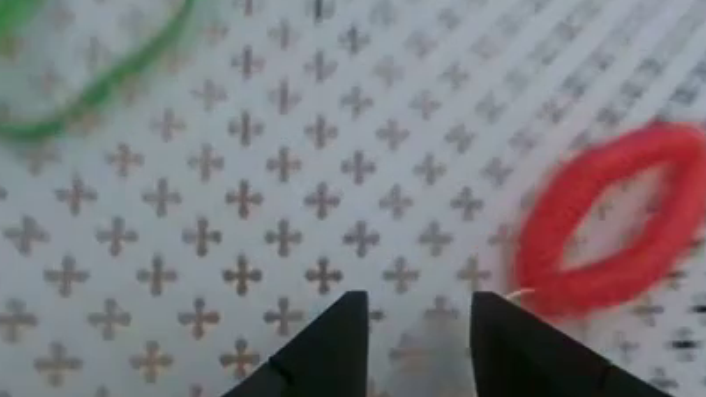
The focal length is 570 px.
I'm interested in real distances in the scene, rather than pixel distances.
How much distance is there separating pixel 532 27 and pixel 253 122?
8.0cm

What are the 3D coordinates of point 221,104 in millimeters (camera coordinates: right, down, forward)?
(-29, -21, 129)

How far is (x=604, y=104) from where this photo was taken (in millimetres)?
149

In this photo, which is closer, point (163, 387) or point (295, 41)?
point (163, 387)

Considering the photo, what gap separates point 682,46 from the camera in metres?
0.16

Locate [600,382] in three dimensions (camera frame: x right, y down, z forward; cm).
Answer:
(3.0, 2.2, 6.7)

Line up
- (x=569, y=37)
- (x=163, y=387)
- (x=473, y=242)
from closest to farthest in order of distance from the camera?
(x=163, y=387) → (x=473, y=242) → (x=569, y=37)

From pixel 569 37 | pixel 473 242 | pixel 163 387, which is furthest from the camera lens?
pixel 569 37

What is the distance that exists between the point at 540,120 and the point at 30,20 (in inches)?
4.75

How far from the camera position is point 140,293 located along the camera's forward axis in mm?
112

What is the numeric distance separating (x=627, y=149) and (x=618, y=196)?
1.2 centimetres

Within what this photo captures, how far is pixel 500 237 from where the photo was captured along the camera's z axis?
13.1cm

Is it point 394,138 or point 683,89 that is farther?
point 683,89

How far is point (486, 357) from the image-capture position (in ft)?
0.30

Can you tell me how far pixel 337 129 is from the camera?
0.13m

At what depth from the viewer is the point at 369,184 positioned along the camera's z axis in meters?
0.13

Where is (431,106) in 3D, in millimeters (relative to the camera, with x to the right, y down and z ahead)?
(19, -22, 140)

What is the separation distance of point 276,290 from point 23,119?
6.3cm

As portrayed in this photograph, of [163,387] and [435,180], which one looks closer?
[163,387]

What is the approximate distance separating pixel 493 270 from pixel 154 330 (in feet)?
0.24

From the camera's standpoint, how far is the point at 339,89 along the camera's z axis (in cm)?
13.7

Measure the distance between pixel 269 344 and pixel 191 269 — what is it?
2.2 cm

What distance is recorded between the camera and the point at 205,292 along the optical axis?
11.5 cm
